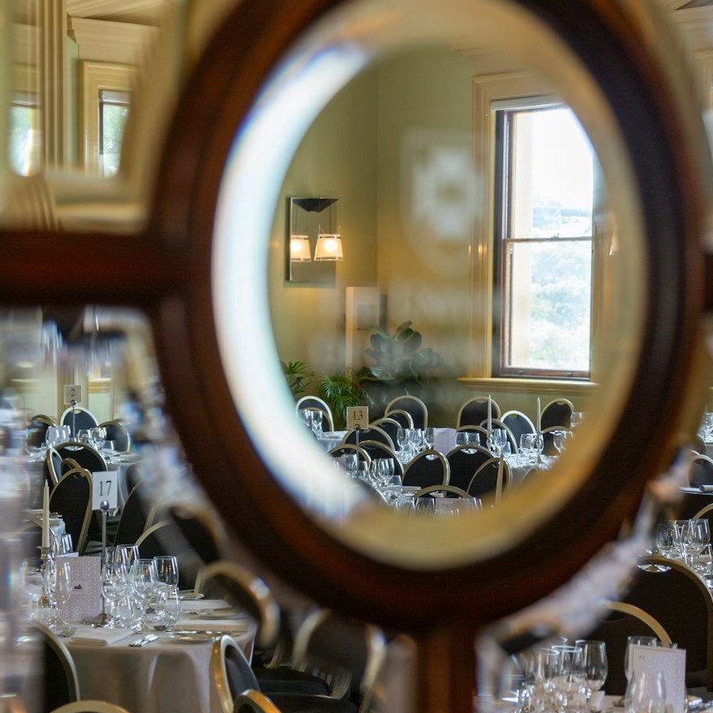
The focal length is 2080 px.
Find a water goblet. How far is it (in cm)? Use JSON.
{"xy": [595, 668], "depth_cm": 444.3}
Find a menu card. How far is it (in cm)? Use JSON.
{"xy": [671, 684], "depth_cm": 426.5}
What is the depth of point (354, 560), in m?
1.50
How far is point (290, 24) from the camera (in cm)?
146.9
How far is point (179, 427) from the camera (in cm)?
146.9
